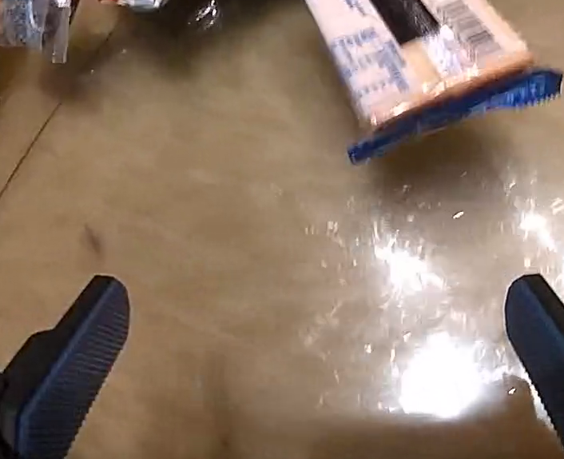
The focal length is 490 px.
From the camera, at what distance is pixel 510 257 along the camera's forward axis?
15.4 centimetres

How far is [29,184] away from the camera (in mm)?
240

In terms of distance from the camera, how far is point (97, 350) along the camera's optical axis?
0.102 m

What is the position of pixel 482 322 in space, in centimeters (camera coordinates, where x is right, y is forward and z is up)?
(6.4, 14.9, -3.2)

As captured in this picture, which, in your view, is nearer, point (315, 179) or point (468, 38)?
point (468, 38)

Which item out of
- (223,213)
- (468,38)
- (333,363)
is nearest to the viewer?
(468,38)

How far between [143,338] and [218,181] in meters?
0.072

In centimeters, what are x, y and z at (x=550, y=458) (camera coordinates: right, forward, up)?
(8.0, 12.5, -7.5)

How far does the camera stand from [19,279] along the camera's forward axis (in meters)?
0.216

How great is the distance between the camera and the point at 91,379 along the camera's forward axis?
0.099 meters

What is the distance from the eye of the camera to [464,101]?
0.127m

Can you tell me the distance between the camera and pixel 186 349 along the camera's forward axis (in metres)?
0.178

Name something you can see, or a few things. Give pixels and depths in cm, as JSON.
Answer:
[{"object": "blue-and-white cracker pack", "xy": [412, 21], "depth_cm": 13.9}]

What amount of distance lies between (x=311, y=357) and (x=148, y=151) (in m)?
0.123

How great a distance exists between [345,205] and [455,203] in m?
0.041

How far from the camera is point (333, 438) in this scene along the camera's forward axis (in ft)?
0.493

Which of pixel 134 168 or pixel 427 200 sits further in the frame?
pixel 134 168

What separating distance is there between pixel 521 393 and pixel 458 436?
24 millimetres
